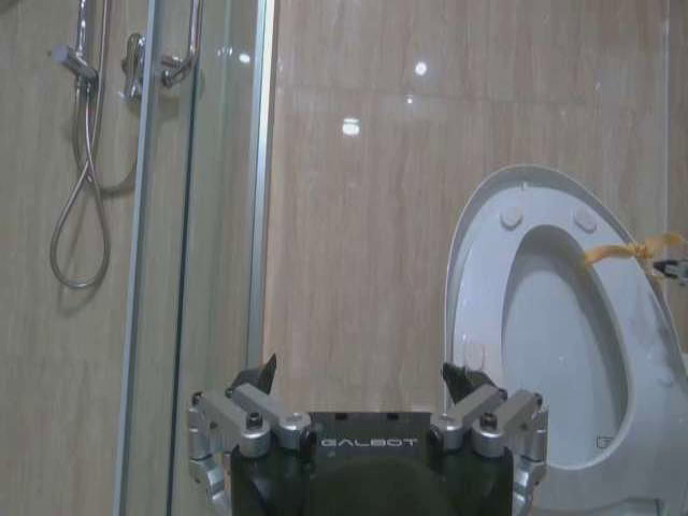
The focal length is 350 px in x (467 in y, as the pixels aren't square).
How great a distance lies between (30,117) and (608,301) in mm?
1387

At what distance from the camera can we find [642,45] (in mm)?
931

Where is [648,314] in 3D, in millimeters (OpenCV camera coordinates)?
(504, 64, 564)

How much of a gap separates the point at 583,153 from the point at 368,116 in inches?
22.65

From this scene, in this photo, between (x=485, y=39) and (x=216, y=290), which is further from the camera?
(x=485, y=39)

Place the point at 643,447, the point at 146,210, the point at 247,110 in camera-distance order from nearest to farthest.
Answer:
the point at 146,210 → the point at 643,447 → the point at 247,110

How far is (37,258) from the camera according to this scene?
906mm

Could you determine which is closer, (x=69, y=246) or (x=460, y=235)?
(x=460, y=235)

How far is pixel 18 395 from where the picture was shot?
877mm

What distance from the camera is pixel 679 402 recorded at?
506mm

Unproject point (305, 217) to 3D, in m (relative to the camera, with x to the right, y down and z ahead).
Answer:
(-0.099, -0.087, 0.900)

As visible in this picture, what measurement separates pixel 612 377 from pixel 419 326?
1.287 ft

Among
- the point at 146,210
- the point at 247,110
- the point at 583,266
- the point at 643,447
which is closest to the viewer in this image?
the point at 146,210

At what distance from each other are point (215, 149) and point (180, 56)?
14.1 centimetres

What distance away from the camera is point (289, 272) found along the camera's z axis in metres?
0.877

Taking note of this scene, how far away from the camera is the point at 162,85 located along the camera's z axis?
1.668 feet

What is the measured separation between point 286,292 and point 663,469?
0.730m

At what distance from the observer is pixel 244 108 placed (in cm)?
83.8

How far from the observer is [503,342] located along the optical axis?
622 millimetres

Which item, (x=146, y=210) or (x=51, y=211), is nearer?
(x=146, y=210)

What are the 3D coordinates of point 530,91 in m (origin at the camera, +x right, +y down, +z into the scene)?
(0.506, -0.347, 0.933)

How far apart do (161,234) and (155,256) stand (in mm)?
24

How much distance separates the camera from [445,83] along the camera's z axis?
943 mm
